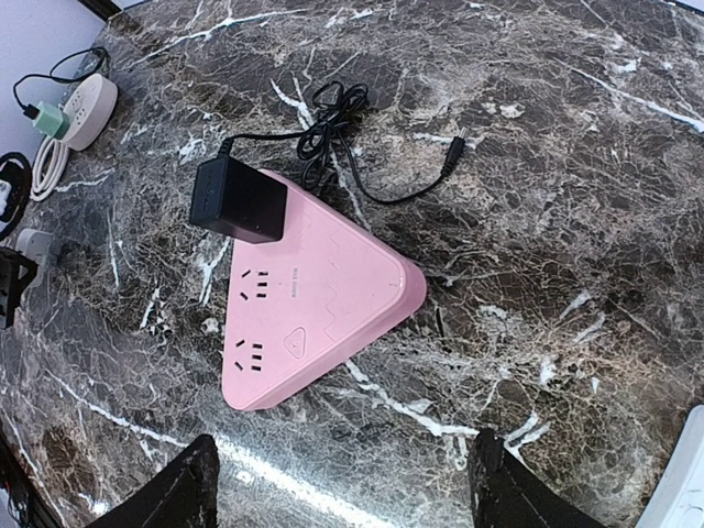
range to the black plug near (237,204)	18.0 centimeters
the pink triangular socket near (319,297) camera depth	19.1 centimeters
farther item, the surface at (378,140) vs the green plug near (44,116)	the green plug near (44,116)
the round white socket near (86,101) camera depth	36.0 centimeters
